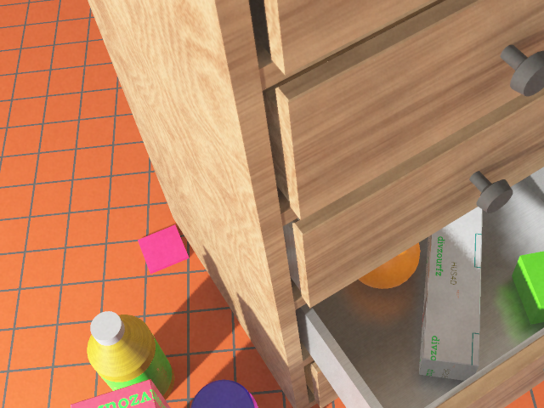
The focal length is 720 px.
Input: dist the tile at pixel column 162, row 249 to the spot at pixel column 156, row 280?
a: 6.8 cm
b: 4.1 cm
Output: b
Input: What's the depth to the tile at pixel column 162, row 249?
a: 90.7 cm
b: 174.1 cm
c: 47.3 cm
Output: a
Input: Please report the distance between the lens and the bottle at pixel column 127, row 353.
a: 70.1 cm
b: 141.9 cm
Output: a
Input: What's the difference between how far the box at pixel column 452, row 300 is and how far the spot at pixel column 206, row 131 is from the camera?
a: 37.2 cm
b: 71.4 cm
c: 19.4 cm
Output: c
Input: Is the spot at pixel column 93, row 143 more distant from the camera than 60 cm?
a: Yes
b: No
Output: a
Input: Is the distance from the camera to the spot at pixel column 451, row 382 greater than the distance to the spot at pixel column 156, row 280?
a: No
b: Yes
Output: a
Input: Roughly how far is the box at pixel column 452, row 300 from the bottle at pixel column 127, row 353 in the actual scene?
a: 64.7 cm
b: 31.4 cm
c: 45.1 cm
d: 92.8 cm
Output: b
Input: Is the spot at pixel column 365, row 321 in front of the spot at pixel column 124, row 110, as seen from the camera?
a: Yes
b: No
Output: a
